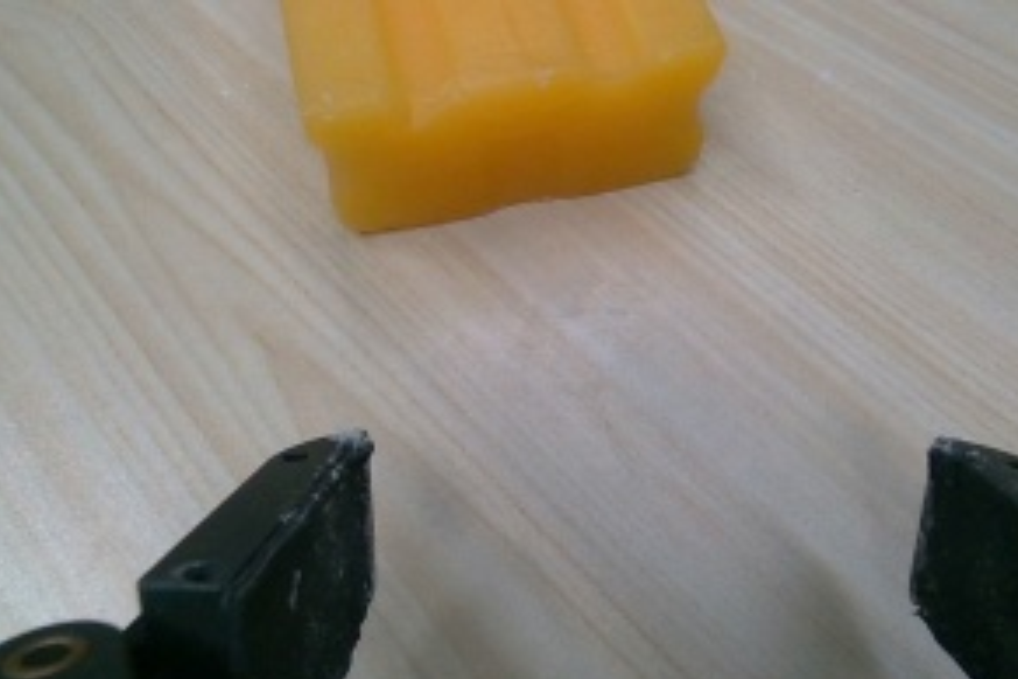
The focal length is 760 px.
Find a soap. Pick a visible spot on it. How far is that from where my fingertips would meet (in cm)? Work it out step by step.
Where the fingertips would meet: pixel (629, 463), depth ≈ 11.2 cm
Soap: pixel (484, 103), depth ≈ 12.4 cm
Ahead = object depth - fingertip depth = 12.4 - 11.2 = 1.2 cm
Right of the fingertips ≈ -2.3 cm
Down from the fingertips ≈ -5.8 cm
Distance = sqrt(ahead^2 + right^2 + down^2) = sqrt(1.2^2 + (-2.3)^2 + (-5.8)^2) = 6.4 cm
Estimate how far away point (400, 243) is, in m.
0.14
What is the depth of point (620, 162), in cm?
14.5
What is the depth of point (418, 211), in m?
0.14
